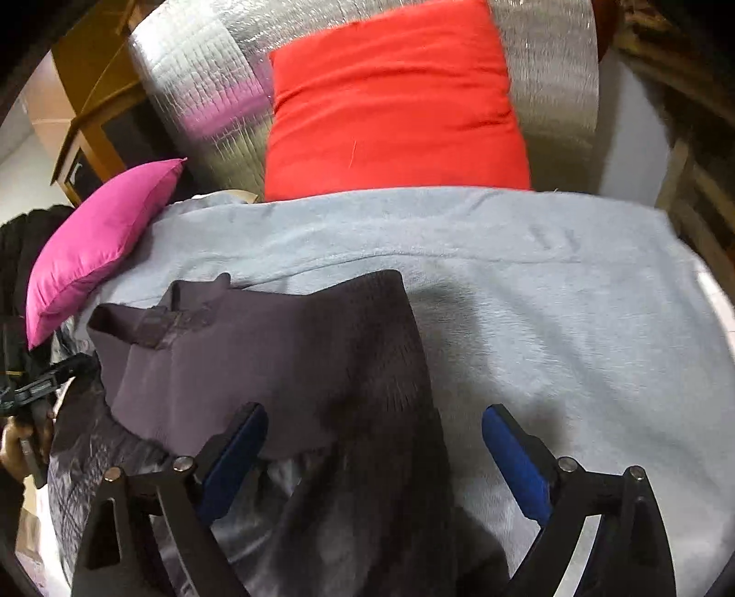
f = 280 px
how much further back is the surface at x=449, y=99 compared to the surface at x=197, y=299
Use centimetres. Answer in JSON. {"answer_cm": 4.6}
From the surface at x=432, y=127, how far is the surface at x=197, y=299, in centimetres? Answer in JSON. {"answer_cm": 33.6}
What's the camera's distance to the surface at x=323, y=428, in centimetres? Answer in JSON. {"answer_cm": 12.8}
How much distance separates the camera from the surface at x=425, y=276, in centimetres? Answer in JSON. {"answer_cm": 20.3}
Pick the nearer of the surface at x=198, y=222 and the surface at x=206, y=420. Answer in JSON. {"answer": "surface at x=206, y=420"}
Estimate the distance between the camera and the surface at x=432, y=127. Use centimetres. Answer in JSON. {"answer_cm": 29.4}
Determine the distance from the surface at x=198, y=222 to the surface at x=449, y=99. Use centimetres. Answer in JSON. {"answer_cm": 36.7}
